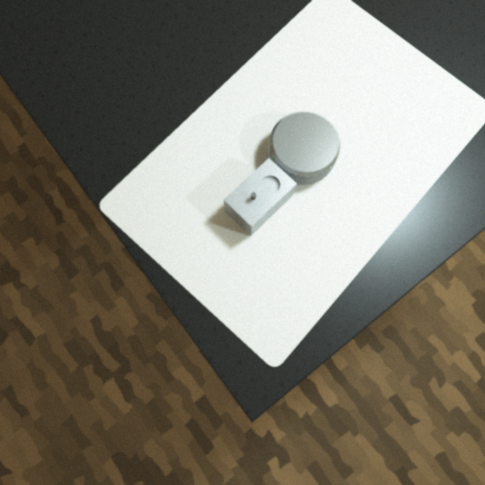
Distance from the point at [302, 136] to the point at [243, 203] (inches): 4.3 inches
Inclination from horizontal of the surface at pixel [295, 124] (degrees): 0°
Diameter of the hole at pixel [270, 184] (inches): 0.9 inches
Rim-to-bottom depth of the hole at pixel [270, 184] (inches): 0.2 inches
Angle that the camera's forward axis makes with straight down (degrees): 14°
